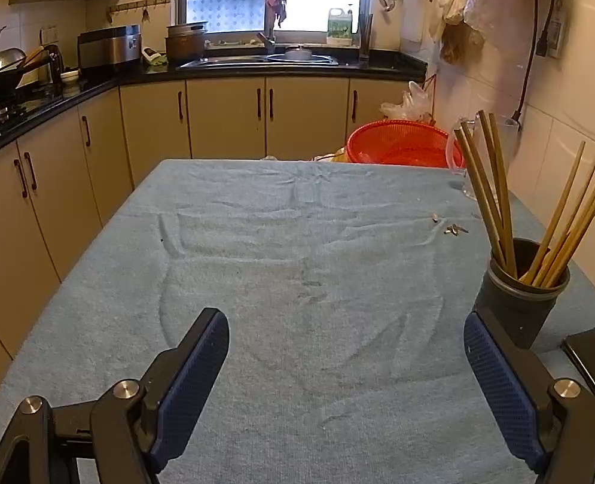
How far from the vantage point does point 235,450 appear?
24.7 centimetres

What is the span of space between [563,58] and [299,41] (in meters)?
1.681

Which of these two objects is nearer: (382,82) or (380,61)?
(382,82)

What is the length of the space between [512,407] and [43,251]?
1.364 m

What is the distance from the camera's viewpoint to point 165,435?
7.2 cm

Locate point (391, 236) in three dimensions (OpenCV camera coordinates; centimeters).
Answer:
(13.1, -0.8, 49.9)

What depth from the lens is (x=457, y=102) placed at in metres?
1.101

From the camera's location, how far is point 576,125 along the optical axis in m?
0.525

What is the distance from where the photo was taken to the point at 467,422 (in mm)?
257

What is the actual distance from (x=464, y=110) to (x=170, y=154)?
4.335 ft

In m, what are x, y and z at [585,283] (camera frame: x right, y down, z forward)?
(0.392, 0.067, 0.391)

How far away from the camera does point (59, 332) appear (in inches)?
12.92

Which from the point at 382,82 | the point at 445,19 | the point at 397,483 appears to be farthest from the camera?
the point at 382,82

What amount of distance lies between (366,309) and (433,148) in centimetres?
84.3

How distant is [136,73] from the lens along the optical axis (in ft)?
5.001

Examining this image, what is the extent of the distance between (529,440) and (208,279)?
1.277 feet

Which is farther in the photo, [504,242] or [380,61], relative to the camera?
[380,61]

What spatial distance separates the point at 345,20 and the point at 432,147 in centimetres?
120.7

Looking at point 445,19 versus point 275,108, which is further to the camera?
point 275,108

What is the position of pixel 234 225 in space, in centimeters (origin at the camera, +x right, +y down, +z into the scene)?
(-9.0, -2.3, 51.8)

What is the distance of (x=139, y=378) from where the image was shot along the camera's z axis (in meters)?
0.297

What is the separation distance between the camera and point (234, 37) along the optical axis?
6.317 feet

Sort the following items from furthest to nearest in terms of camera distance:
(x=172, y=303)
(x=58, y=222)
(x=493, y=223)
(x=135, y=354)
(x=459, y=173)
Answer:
(x=58, y=222), (x=459, y=173), (x=172, y=303), (x=135, y=354), (x=493, y=223)
